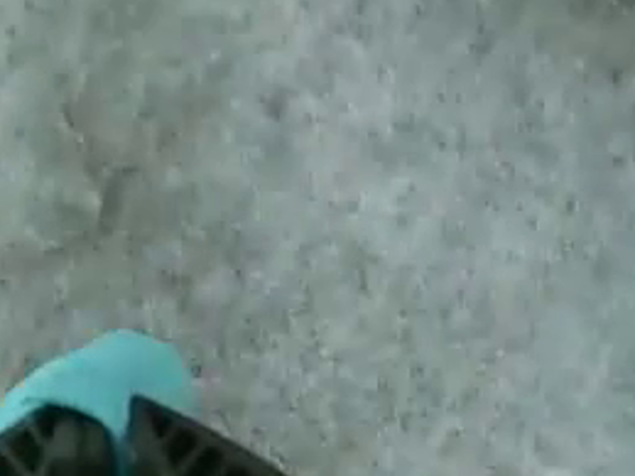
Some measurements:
Judge whether point [388, 126] lies more than 100 millimeters away from the camera. True or false?
True.
Is distance camera to point [123, 155] smaller than 200 millimeters? True or false?
False.
What's the spatial distance between point [123, 155] and point [413, 283]? Give it in mm.
83
